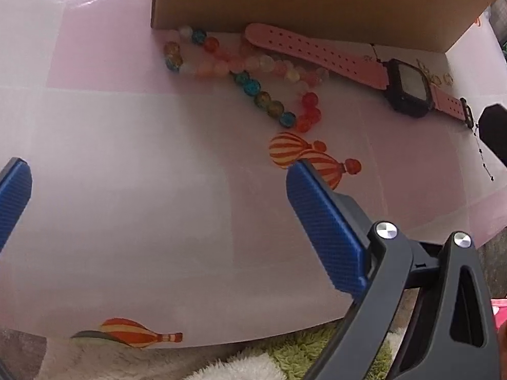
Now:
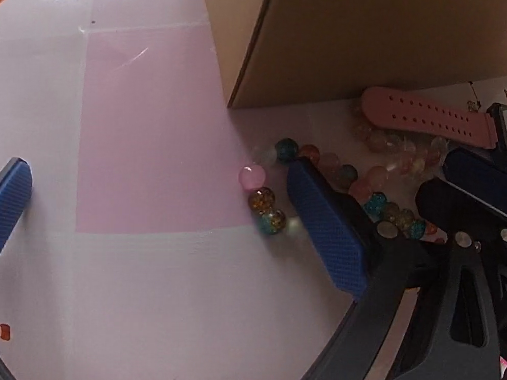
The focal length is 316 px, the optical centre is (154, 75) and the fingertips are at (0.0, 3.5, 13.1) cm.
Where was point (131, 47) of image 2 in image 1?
out of view
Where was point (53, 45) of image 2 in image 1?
out of view
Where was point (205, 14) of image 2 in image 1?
out of view
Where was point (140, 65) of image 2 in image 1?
[104, 1]
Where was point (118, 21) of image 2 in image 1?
out of view
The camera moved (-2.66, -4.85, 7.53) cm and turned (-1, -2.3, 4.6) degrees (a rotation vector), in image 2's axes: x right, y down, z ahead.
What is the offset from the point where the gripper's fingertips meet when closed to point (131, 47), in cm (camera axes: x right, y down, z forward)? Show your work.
In image 1: out of view, so can't triangulate
Depth by eye ≈ 14.9 cm
Right of the camera = (x - centre x) * depth / focal length = (131 - 154) * 14.9 / 316 = -1.1 cm
Down from the camera = (y - centre y) * depth / focal length = (47 - 75) * 14.9 / 316 = -1.3 cm
From the fingertips = (right, down, depth) - fingertips = (-1.1, -1.3, 14.9) - (0.0, 3.5, 13.1) = (-1.1, -4.8, 1.8) cm
Between the fingers? no
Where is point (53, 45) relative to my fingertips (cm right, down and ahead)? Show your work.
In image 1: out of view, so can't triangulate
Depth by eye ≈ 15.2 cm
Right of the camera ≈ -5.1 cm
Down from the camera ≈ -1.5 cm
From the fingertips = (right, down, depth) - fingertips = (-5.1, -1.5, 15.2) - (0.0, 3.5, 13.1) = (-5.1, -5.0, 2.1) cm
Between the fingers? no
